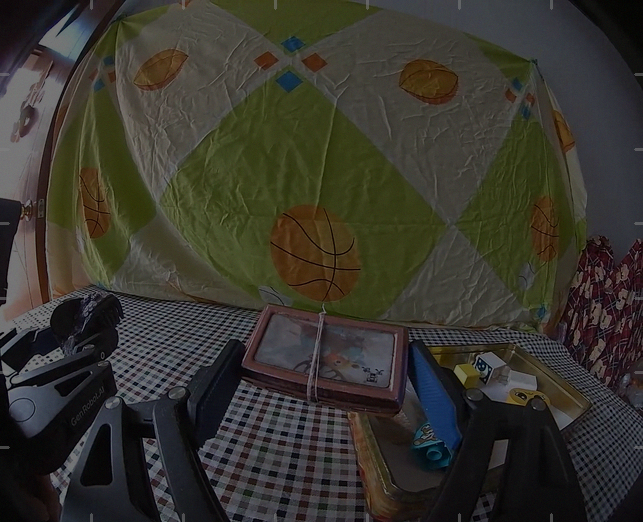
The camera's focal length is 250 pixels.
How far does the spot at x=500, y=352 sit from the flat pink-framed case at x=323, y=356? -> About 35.7 centimeters
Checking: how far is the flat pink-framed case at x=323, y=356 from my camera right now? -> About 10.2 centimeters
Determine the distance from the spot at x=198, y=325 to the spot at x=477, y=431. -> About 41.2 centimeters
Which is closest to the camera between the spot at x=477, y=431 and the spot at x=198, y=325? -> The spot at x=477, y=431
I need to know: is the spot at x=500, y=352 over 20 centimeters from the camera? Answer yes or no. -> Yes
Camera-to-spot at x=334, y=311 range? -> About 44.8 centimeters
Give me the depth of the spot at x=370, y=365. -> About 9.9 centimeters
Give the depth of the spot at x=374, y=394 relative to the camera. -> About 8.9 centimeters
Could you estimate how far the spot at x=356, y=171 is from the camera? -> About 37.9 centimeters
